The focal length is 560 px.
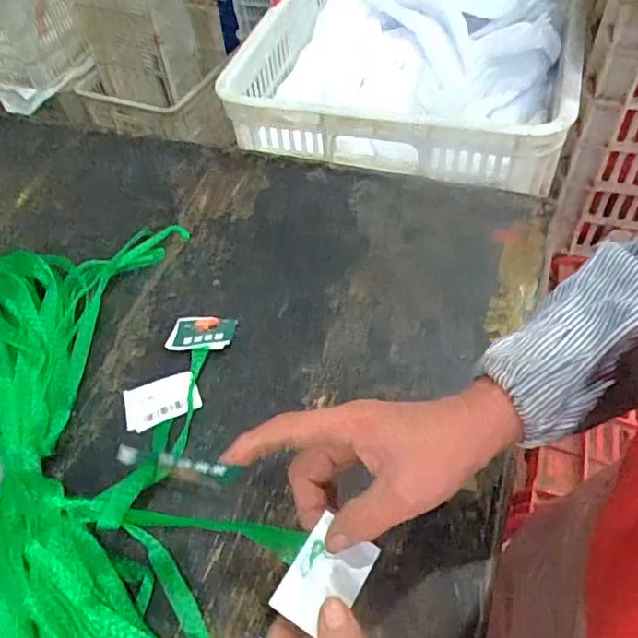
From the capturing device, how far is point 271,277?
58.8 cm

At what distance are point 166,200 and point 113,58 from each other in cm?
129.5

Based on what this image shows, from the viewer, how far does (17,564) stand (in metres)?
0.393

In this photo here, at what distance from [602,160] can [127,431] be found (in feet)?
2.080

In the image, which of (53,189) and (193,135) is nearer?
(53,189)

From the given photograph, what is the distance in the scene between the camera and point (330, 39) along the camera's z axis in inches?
36.40

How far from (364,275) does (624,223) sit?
17.48 inches

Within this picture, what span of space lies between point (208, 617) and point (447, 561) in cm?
17.7

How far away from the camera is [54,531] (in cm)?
40.8

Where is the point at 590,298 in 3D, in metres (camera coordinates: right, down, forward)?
(0.163, -0.012, 0.338)

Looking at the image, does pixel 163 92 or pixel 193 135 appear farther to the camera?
pixel 193 135

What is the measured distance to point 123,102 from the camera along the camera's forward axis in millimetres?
1778

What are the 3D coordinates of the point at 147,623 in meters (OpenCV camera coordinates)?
(-0.120, 0.214, 0.396)

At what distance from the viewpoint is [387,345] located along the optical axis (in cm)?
52.5

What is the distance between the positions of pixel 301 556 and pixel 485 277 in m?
0.349

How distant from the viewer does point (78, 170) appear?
68.8cm

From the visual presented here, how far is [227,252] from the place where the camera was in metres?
0.610

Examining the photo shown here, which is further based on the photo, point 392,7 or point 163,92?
point 163,92

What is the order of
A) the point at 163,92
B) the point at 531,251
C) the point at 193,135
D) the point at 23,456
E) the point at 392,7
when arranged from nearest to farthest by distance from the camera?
the point at 23,456
the point at 531,251
the point at 392,7
the point at 163,92
the point at 193,135

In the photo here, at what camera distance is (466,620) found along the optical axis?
39.6cm

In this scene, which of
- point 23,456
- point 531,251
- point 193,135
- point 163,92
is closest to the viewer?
point 23,456

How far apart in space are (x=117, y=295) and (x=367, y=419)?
0.361 meters

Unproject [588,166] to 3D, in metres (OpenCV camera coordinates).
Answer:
(0.341, -0.193, 0.714)
